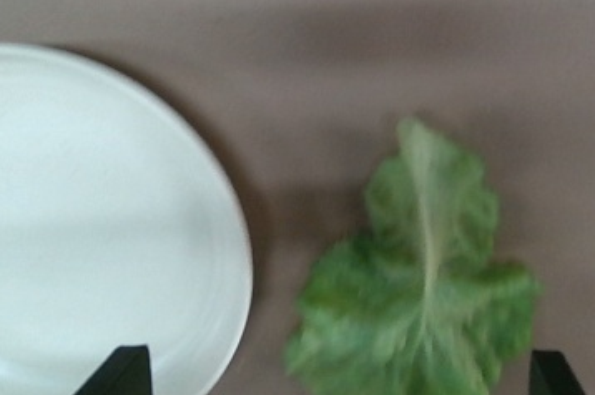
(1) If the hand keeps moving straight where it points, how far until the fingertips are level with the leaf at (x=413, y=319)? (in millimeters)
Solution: Approx. 134 millimeters.
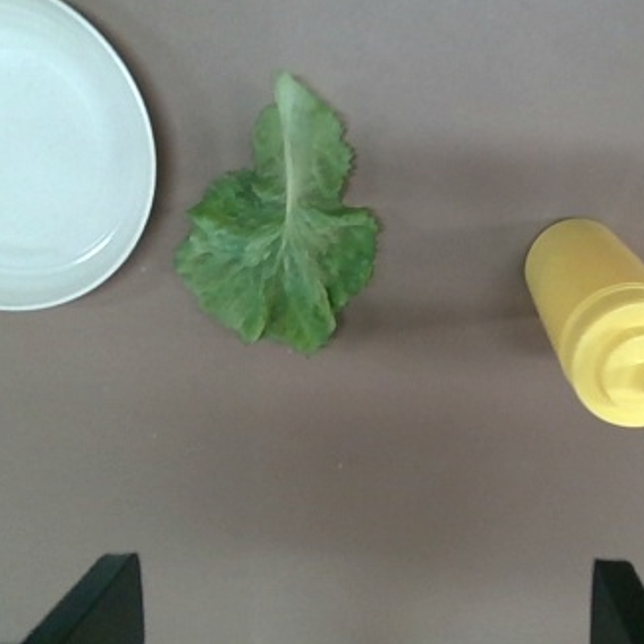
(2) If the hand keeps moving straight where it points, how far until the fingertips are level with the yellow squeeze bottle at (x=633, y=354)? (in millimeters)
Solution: Approx. 168 millimeters.
